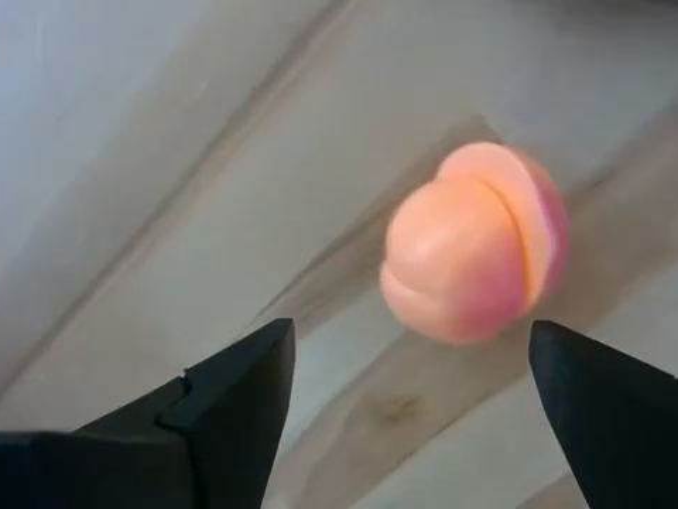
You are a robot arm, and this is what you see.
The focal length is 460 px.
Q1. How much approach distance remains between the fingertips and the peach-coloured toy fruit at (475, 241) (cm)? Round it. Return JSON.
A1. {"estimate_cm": 3}

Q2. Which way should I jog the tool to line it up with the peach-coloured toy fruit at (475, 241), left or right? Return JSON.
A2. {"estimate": "right"}

